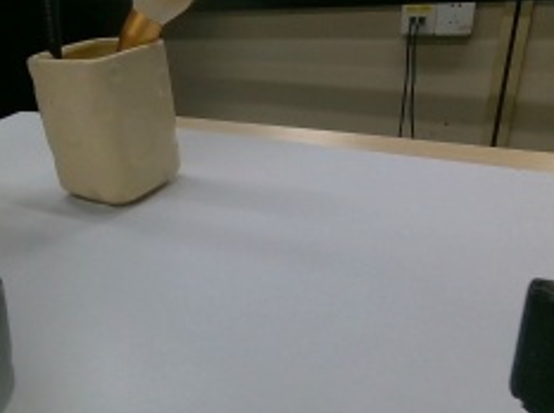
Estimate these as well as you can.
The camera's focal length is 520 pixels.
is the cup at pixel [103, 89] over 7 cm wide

yes

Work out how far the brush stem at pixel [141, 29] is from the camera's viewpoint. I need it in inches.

14.4

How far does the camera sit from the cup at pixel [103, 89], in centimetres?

34.5

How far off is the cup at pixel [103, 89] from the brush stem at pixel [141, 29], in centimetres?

5.8

